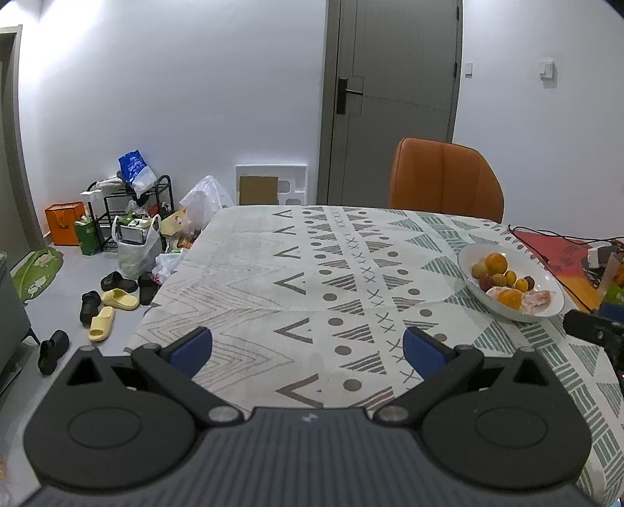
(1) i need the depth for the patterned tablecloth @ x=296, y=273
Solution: 41.4 cm.
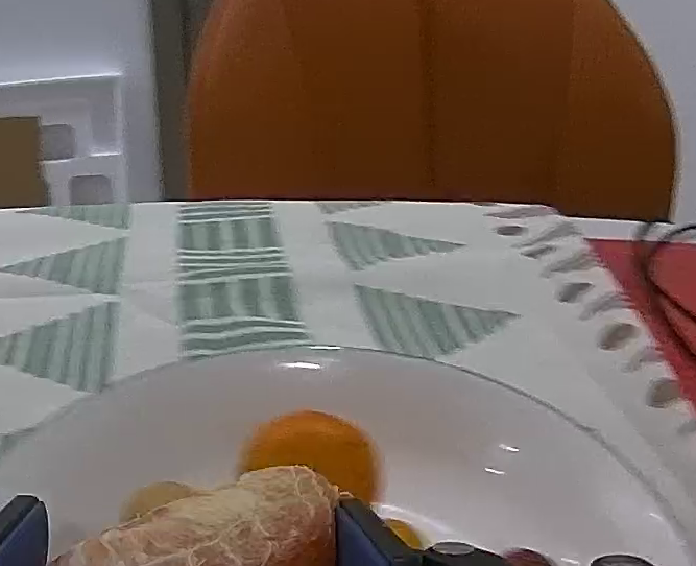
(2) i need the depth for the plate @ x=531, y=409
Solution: 24.7 cm.
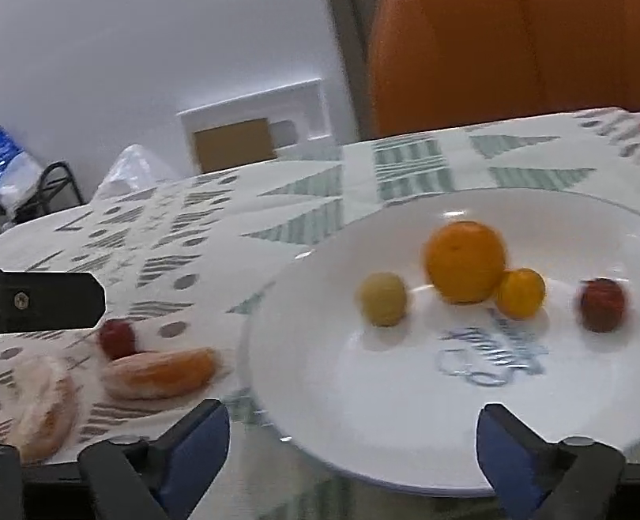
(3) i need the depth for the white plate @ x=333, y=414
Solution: 24.2 cm.
